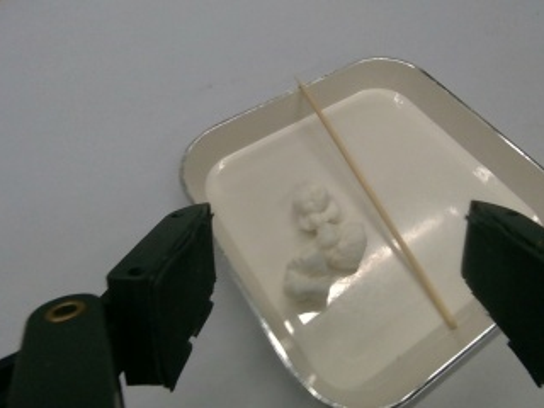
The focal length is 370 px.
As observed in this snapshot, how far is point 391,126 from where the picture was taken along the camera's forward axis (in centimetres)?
20.9

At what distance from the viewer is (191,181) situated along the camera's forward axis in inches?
7.20

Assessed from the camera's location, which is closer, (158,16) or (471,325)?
(471,325)

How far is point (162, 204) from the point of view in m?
0.194

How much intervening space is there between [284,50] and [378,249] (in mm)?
155

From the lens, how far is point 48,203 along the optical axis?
19.9 centimetres

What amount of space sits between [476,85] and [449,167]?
7.4cm

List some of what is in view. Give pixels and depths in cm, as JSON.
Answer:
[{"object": "thin pale wooden skewer", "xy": [374, 203], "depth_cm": 18.3}]

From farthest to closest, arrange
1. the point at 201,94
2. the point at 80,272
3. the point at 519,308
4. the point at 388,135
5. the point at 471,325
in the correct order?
1. the point at 201,94
2. the point at 388,135
3. the point at 80,272
4. the point at 471,325
5. the point at 519,308

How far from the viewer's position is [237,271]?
0.154m

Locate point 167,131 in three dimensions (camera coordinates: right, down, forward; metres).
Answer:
(-0.060, -0.042, 0.219)

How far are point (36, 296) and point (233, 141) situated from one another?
0.117m

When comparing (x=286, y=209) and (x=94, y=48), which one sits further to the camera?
(x=94, y=48)

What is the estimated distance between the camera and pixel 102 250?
0.182m

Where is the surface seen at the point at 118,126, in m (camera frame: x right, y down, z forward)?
(-0.090, -0.045, 0.224)

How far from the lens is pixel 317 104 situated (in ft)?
0.703

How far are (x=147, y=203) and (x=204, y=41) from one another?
0.132 m

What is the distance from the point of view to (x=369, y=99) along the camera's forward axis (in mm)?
220
